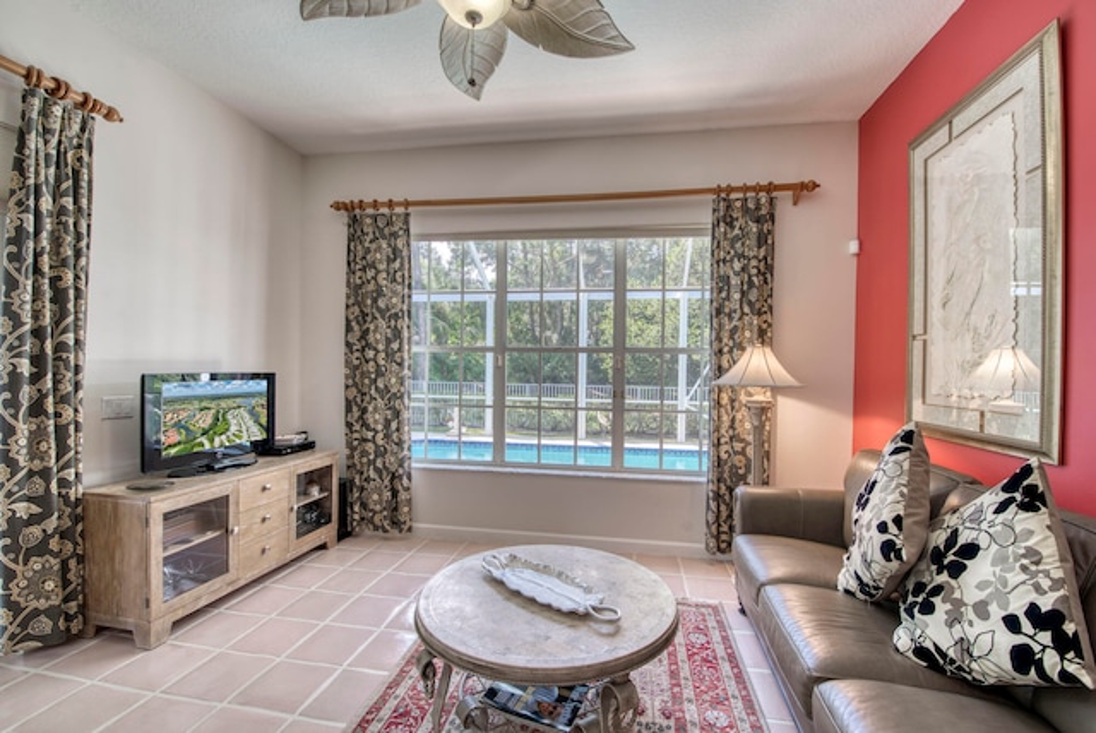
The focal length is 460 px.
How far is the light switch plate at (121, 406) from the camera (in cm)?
228.9
